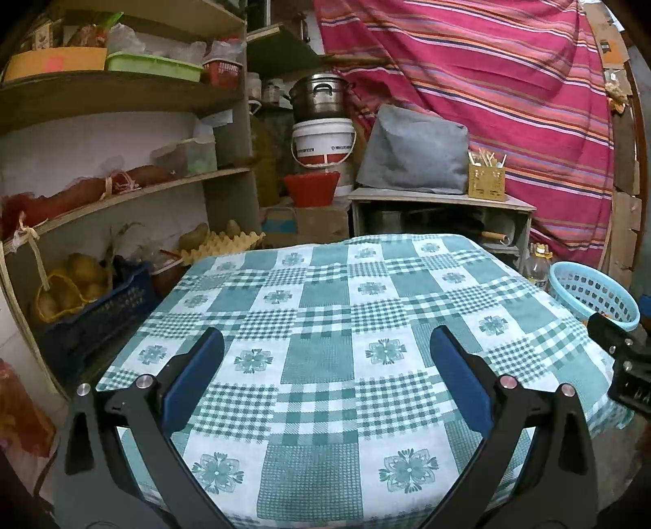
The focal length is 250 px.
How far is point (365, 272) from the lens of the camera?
0.474 meters

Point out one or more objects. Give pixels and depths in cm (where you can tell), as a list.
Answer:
- light blue plastic basket [589,293]
- bottle [536,265]: 93.3 cm
- green-and-white checked cloth [325,325]: 34.0 cm

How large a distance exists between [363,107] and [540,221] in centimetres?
116.9

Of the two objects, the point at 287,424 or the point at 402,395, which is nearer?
the point at 287,424

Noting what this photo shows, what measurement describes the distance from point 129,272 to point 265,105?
0.943m

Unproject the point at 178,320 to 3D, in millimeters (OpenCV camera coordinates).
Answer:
(-248, 103, 361)

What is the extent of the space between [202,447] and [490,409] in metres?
0.236

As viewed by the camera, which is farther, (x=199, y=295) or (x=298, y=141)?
(x=298, y=141)

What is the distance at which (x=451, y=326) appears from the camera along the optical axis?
301 millimetres

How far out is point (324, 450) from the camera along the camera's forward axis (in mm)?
168

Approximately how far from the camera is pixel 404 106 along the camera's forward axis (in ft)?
3.387

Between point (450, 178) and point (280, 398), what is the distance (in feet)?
3.167

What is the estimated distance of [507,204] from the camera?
0.744m

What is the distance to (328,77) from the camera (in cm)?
92.3

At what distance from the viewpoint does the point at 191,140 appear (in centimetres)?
61.2

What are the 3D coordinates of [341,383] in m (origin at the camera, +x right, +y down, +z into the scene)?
(0.016, 0.131, 0.242)

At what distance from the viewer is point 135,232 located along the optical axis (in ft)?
2.127

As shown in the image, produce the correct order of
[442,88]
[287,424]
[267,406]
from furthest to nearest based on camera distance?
[442,88] > [267,406] > [287,424]
